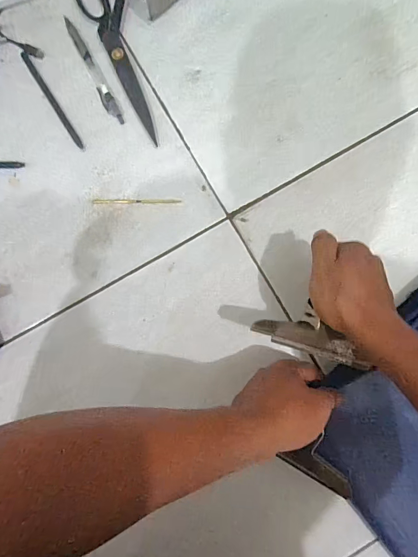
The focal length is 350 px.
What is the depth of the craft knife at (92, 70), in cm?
41.6
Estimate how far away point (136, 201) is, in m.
0.415
